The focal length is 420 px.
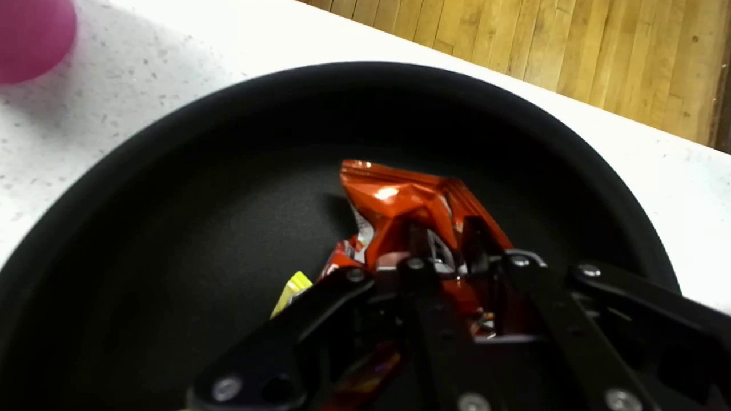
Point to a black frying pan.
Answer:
[188,217]

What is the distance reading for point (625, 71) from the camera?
4.323 ft

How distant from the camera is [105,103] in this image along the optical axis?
0.598 feet

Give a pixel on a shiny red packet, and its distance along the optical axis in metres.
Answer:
(394, 196), 0.165 metres

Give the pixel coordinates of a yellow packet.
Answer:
[292, 292]

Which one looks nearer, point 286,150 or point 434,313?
point 434,313

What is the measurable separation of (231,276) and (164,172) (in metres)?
0.061

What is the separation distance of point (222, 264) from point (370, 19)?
106.3 centimetres

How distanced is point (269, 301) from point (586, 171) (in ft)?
0.497

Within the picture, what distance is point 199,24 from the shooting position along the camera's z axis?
192 mm

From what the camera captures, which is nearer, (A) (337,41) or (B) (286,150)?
(B) (286,150)

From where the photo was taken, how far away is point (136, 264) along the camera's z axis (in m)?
0.171

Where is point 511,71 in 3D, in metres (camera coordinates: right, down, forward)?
(0.414, -0.377, 1.216)

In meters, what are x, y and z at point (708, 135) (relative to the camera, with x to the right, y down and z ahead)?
(1.142, -0.221, 1.405)

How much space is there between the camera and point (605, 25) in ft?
4.256

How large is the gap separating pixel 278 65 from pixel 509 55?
1.166 m

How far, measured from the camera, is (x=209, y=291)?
18.5 cm

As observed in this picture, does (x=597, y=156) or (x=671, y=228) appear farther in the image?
(x=671, y=228)

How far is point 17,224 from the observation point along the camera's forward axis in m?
0.174

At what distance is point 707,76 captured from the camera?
140.0 cm
